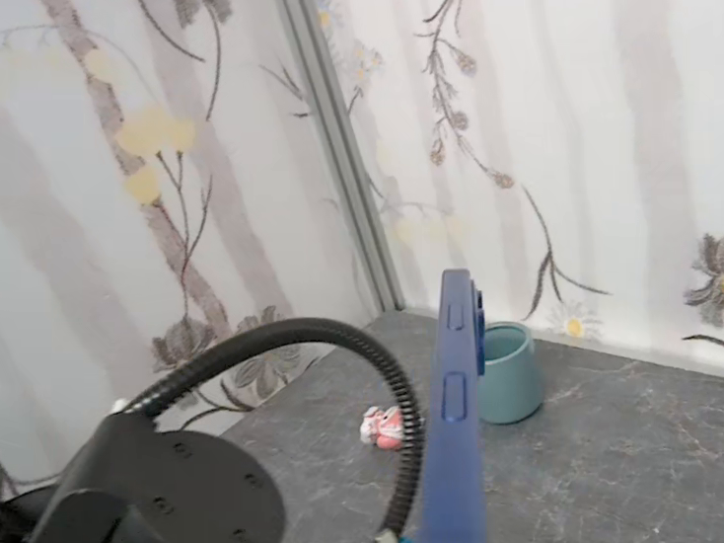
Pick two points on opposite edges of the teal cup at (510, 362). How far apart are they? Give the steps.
Physical size ~ 9.5 cm
Edges: (510, 323), (510, 423)
Size in pixels = 423 - 323 = 100 px
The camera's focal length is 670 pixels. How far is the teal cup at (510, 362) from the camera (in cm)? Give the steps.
Depth = focal length * physical size / size in pixels = 670 * 9.5 / 100 = 63.6 cm
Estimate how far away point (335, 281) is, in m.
0.961
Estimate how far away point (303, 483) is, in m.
0.682
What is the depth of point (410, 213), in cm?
91.3
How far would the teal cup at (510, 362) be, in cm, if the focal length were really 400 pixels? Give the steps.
Depth = focal length * physical size / size in pixels = 400 * 9.5 / 100 = 38.0 cm
